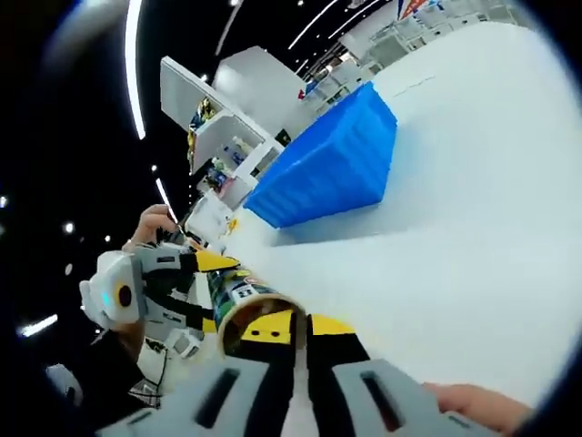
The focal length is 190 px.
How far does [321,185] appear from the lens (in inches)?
7.08

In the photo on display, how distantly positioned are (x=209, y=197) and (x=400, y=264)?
1.210m

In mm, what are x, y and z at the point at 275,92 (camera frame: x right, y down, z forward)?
(-403, -2005, 2532)

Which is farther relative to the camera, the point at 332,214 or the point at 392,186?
the point at 332,214

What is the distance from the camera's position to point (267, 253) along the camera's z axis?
0.307 metres

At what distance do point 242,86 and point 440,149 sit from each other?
318.5 cm

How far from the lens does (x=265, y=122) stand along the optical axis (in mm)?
2672

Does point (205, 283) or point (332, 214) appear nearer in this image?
point (332, 214)

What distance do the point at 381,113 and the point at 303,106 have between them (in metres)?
2.834

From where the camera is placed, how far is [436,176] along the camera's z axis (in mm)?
123

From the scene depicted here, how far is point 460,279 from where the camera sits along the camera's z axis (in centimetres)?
7.0

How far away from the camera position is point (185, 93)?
1.065 meters

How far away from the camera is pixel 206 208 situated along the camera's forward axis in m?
1.100

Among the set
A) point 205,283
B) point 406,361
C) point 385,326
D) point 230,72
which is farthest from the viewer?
point 230,72

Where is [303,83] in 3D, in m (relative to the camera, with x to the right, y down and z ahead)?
(0.049, -2.484, 2.864)

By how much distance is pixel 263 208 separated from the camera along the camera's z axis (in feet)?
0.920

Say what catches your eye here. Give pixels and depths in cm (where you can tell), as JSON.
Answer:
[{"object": "blue box", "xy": [327, 168], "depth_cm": 15.6}, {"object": "broad white table", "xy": [473, 182]}]

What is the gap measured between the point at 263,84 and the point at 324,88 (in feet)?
3.381
